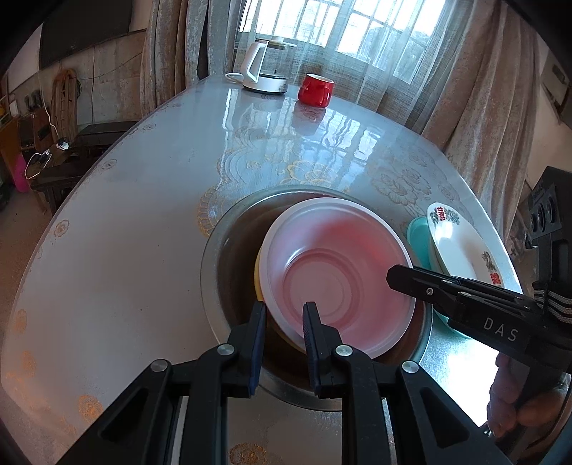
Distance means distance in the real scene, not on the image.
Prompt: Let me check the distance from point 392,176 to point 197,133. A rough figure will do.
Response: 363 mm

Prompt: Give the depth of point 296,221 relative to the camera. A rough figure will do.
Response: 157 mm

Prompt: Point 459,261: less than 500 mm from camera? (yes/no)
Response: yes

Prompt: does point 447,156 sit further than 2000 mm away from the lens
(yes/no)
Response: no

